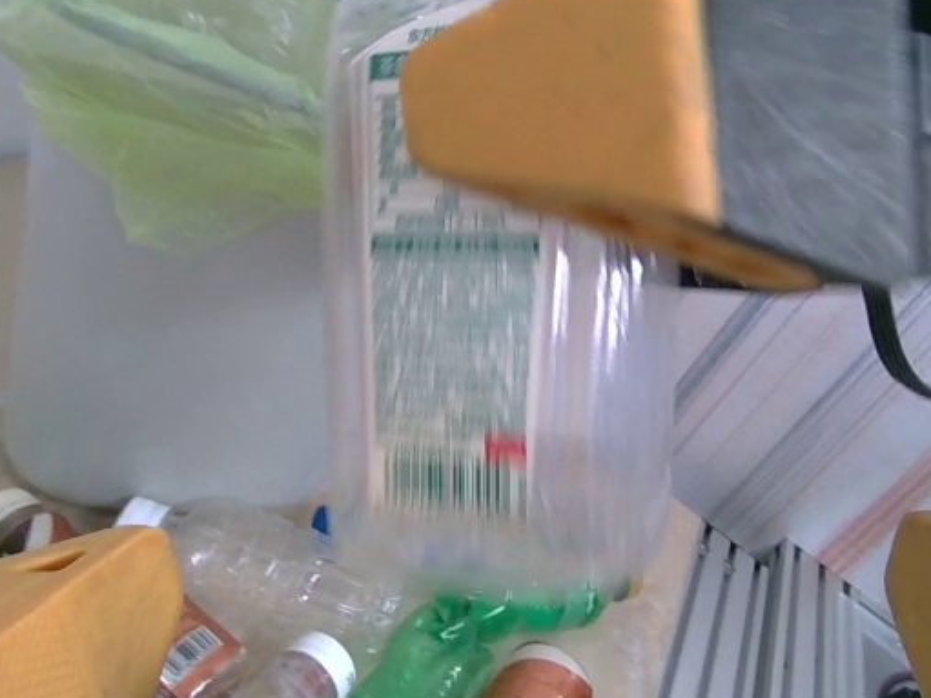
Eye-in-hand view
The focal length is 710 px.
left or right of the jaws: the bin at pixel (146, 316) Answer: left
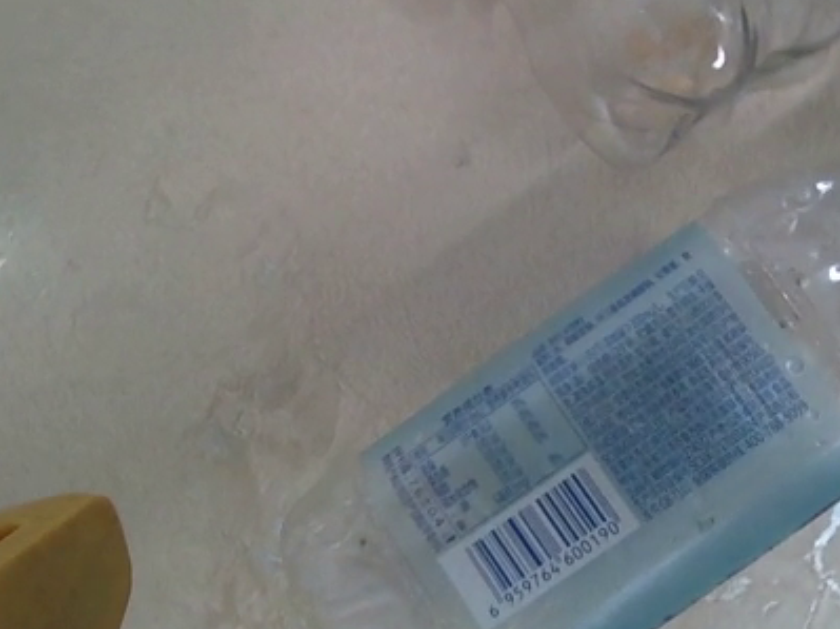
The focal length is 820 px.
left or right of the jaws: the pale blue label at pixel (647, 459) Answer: right
